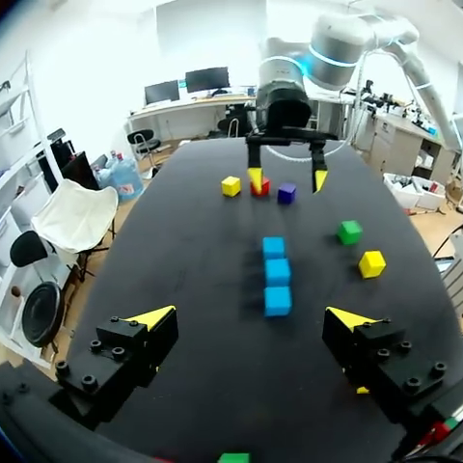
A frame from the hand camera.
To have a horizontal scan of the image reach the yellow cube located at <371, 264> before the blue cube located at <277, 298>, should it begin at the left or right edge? right
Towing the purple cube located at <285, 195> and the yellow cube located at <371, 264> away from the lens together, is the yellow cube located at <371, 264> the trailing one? yes
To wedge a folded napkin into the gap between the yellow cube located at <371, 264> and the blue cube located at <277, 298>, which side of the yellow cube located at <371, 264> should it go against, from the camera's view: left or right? left
